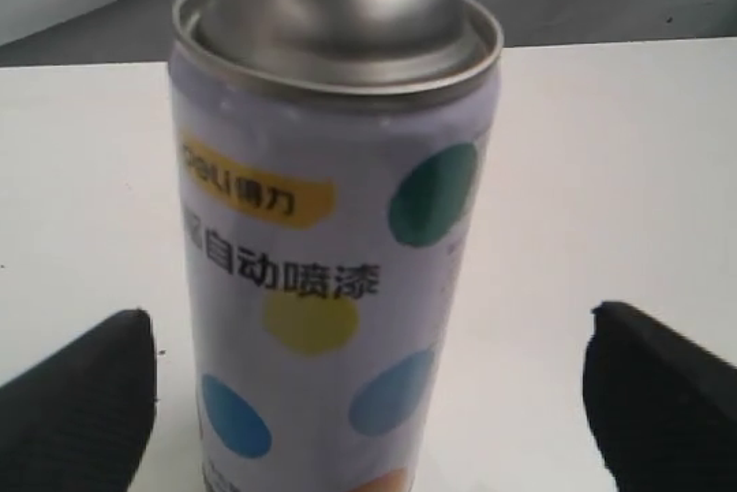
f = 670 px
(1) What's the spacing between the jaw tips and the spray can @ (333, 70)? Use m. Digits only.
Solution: 0.055
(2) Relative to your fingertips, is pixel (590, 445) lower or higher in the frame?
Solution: lower
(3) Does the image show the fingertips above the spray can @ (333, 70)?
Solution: no
